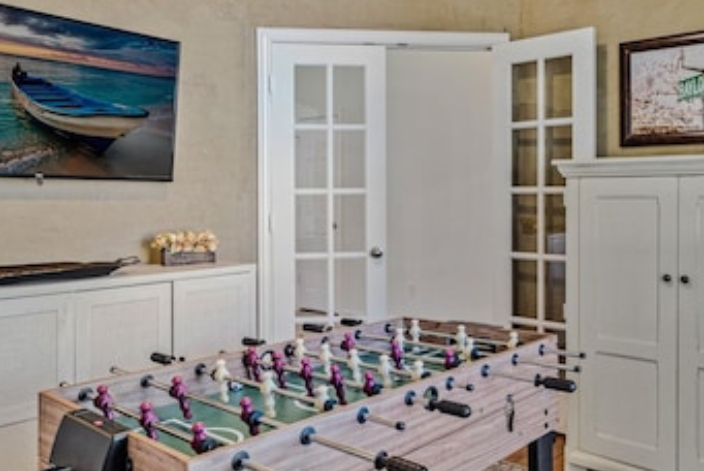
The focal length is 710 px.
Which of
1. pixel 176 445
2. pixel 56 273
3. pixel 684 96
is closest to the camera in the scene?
pixel 176 445

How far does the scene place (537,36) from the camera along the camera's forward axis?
379cm

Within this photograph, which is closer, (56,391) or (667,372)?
(56,391)

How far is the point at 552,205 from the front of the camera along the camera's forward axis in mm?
3698

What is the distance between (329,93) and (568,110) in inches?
51.0

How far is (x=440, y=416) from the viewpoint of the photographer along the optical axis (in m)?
1.72

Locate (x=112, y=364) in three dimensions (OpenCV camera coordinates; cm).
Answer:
(-90, 48, 289)

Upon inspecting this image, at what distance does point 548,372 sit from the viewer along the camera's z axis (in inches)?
82.5

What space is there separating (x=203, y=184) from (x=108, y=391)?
2.05m

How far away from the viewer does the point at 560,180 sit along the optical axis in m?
3.67

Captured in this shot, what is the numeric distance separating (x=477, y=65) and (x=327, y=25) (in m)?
0.86

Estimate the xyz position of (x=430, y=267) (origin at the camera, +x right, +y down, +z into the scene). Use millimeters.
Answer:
(451, 176, 4019)

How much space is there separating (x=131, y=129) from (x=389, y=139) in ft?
4.35

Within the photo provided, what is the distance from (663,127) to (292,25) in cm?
202

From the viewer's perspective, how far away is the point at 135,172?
339cm

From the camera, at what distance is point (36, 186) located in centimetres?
310

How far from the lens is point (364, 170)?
12.7ft

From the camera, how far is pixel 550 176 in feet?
12.2

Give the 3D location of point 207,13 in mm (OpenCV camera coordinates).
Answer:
(-729, -1140, 3672)

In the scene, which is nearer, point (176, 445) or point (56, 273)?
point (176, 445)

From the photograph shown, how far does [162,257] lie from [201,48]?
1.07 meters

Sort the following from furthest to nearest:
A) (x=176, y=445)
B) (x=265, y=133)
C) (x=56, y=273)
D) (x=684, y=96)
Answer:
(x=265, y=133)
(x=684, y=96)
(x=56, y=273)
(x=176, y=445)

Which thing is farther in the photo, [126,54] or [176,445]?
[126,54]
